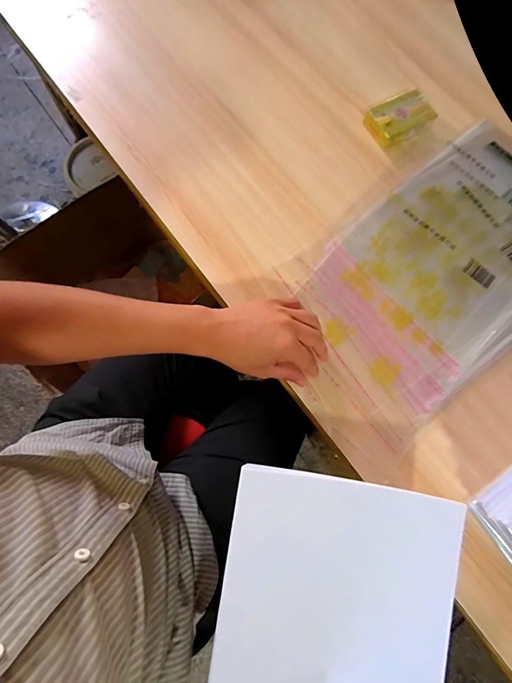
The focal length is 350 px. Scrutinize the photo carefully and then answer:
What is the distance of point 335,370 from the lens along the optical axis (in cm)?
42.7

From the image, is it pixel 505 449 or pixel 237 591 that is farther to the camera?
pixel 505 449

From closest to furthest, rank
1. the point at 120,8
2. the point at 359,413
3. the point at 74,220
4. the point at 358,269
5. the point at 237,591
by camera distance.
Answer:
the point at 237,591
the point at 359,413
the point at 358,269
the point at 120,8
the point at 74,220

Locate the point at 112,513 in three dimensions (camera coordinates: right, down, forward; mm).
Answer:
(-136, 163, 331)

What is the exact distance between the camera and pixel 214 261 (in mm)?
449

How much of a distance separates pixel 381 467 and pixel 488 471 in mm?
126

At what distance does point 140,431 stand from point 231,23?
0.685m

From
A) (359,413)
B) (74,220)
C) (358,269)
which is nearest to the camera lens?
(359,413)

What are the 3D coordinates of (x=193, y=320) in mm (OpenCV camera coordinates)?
(-64, -21, 355)

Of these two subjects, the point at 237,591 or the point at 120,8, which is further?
the point at 120,8

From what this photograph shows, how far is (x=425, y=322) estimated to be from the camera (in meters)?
0.444

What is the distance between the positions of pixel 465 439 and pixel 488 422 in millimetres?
40

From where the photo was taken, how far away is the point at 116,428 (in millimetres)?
556

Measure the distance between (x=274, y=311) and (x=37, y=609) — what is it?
11.65 inches

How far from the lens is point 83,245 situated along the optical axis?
0.961 metres

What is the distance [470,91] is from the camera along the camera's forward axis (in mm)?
744

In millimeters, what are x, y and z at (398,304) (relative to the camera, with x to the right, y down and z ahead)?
(183, -47, 447)

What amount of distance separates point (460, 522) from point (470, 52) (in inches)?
34.55

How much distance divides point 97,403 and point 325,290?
397mm

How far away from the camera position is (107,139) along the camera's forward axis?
18.90 inches

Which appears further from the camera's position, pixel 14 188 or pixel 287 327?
pixel 14 188

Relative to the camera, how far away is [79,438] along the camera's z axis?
1.755ft

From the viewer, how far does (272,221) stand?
474 millimetres
